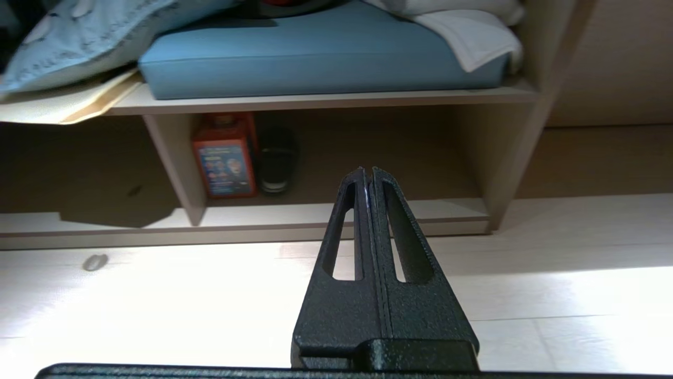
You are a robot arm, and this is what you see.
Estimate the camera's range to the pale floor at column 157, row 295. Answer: around 84.8 cm
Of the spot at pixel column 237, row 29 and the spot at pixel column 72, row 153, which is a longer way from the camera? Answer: the spot at pixel column 72, row 153
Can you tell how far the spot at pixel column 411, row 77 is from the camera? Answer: around 67.9 cm
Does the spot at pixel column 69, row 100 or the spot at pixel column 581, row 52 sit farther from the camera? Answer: the spot at pixel column 581, row 52
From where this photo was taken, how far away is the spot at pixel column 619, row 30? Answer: around 109.0 cm
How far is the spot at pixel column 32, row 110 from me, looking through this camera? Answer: around 66.3 cm
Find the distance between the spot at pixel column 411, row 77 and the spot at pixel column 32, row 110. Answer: around 74.5 cm
